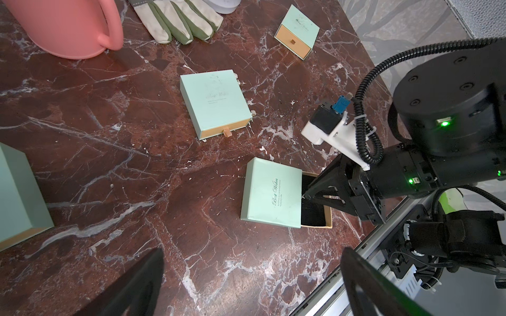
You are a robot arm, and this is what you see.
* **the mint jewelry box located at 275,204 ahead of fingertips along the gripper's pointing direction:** 6.0 inches.
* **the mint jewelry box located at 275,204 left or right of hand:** Right.
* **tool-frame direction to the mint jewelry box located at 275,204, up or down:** Down.
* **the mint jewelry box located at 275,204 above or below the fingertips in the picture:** Above.
